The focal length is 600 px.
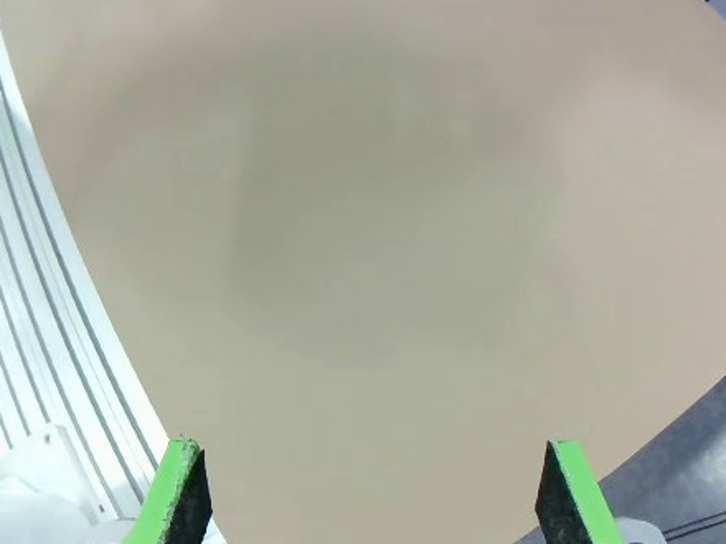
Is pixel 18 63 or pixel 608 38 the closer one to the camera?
pixel 608 38

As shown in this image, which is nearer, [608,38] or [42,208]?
[608,38]

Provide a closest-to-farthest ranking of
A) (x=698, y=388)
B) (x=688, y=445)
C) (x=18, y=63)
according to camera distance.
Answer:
(x=698, y=388)
(x=18, y=63)
(x=688, y=445)

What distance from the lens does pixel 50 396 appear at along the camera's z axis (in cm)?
56.4

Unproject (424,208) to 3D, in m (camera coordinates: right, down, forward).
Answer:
(0.044, -0.045, 0.423)

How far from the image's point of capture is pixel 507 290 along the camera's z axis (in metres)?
0.396

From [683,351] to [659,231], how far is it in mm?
90

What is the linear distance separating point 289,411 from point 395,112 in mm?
238

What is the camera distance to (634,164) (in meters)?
0.417

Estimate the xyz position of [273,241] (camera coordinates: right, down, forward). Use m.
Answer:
(-0.065, -0.022, 0.428)

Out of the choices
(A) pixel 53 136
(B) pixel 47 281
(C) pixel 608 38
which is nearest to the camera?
(C) pixel 608 38

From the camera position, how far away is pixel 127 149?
47.4 cm

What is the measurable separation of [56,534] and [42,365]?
7.83 inches

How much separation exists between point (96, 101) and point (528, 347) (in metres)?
0.427

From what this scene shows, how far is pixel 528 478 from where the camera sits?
0.355 metres

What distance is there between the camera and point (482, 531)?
347 mm

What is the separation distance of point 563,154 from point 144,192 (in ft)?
1.077

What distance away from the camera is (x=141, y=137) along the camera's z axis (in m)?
0.476

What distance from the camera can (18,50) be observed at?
544 mm

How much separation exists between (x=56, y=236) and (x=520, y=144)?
0.514 meters

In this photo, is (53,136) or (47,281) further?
(47,281)

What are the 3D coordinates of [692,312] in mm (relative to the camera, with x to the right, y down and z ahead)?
(232, 26, 376)

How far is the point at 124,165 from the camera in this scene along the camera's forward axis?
46.8cm
